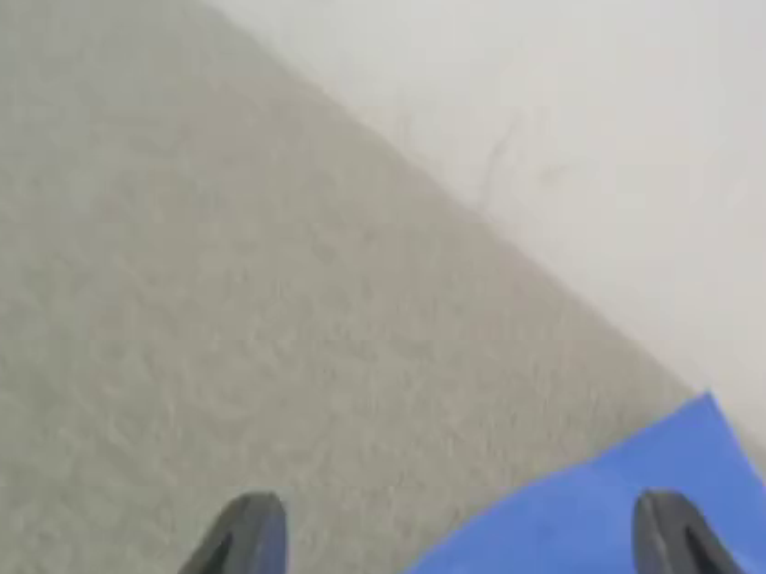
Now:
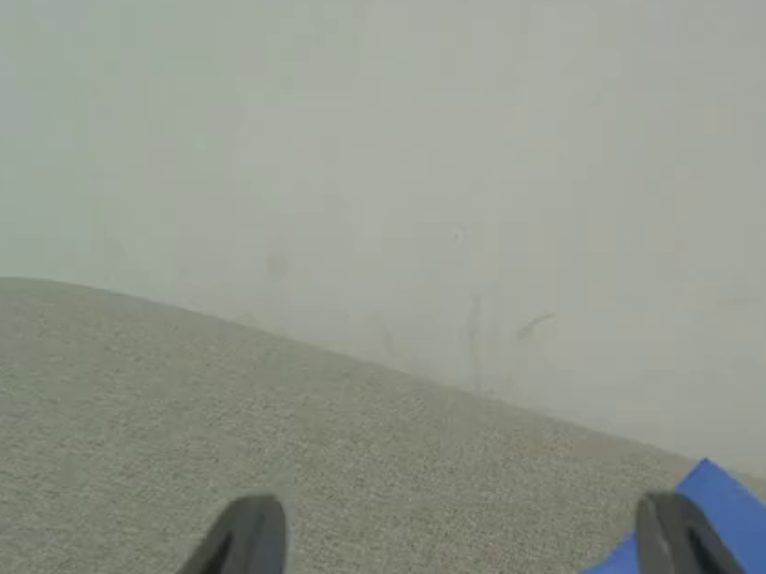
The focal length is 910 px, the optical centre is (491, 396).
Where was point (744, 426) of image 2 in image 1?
[714, 350]
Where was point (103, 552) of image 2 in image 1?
[82, 276]
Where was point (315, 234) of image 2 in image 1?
out of view
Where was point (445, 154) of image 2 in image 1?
out of view
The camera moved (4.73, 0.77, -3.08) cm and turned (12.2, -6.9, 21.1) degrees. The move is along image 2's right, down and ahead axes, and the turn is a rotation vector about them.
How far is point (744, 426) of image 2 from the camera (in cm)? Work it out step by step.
In image 1: (714, 350)
Lens distortion: small
Corrected for the turn = (714, 350) rotated by (-12.2, 6.9, -21.1) degrees = (836, 441)
Parallax in x = 836 − 744 = 92 px
Pixels from centre = 836 − 491 = 345 px
Depth = (focal length × move right − pixels from centre × move ahead) / parallax = (910 × 4.73 − 345 × (-3.08)) / 92 = (4304.3 − (-1062.6)) / 92 = 5366.9 / 92 = 58.3 cm
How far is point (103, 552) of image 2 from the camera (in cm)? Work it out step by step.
In image 1: (82, 276)
Lens distortion: small
Corrected for the turn = (82, 276) rotated by (-12.2, 6.9, -21.1) degrees = (222, 598)
Parallax in x = 222 − 103 = 119 px
Pixels from centre = 222 − 491 = -269 px
Depth = (focal length × move right − pixels from centre × move ahead) / parallax = (910 × 4.73 − (-269) × (-3.08)) / 119 = (4304.3 − 828.52) / 119 = 3475.78 / 119 = 29.2 cm
